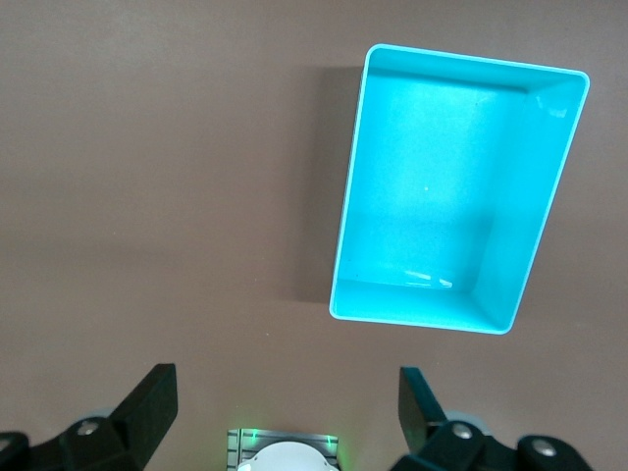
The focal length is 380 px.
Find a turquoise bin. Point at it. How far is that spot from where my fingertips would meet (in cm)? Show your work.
Where the fingertips would meet: pixel (291, 375), depth ≈ 16.4 cm
Turquoise bin: pixel (463, 137), depth ≈ 51.3 cm
Forward = object depth - fingertip depth = 51.3 - 16.4 = 34.9 cm
Right of the fingertips ≈ 21.1 cm
Down from the fingertips ≈ -19.4 cm
Straight-line distance = √(forward² + right² + down²) = √(34.9² + 21.1² + (-19.4)²) = 45.2 cm
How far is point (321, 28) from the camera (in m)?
0.47
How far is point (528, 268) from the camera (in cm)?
45.0
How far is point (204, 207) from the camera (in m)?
0.54
